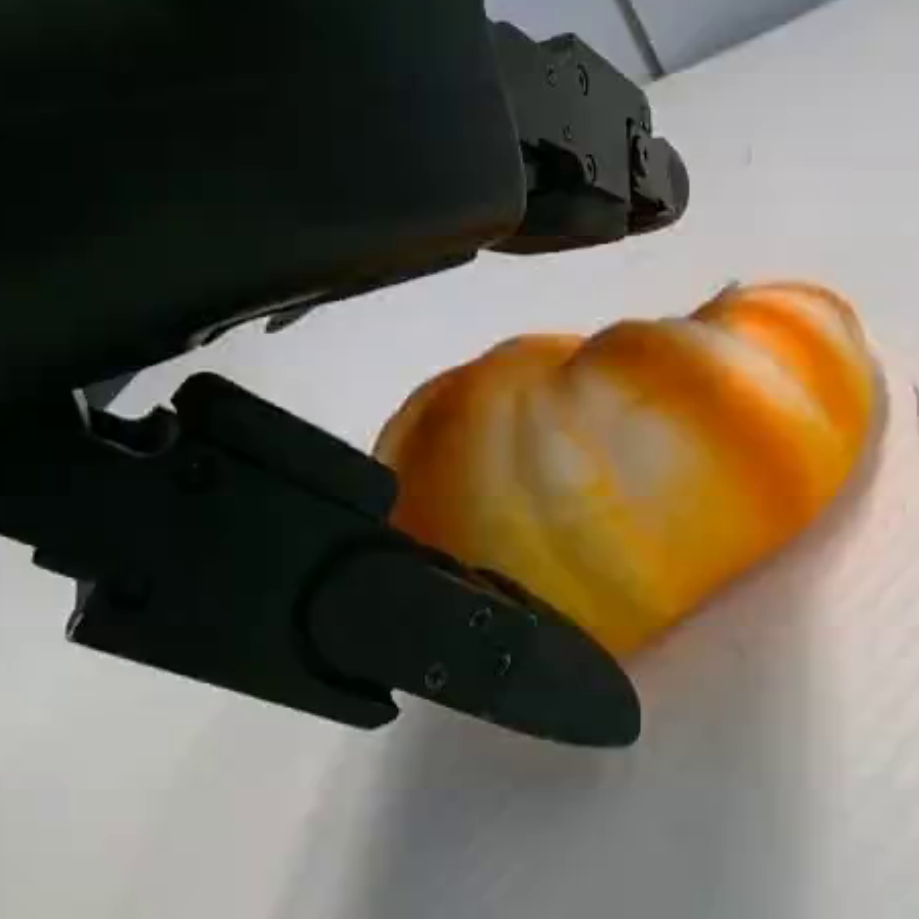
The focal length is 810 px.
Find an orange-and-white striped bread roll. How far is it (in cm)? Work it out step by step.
Location: (623, 466)
Edge pixels: (606, 329), (674, 618)
Apparent span = sqrt((674 - 606)^2 + (618 - 329)^2) = 297 px
Actual span: about 5.1 cm
Distance = focal length * actual span / apparent span = 810 * 5.1 / 297 = 13.9 cm
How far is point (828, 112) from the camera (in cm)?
29.8
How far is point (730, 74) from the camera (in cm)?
39.8
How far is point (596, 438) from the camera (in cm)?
13.1
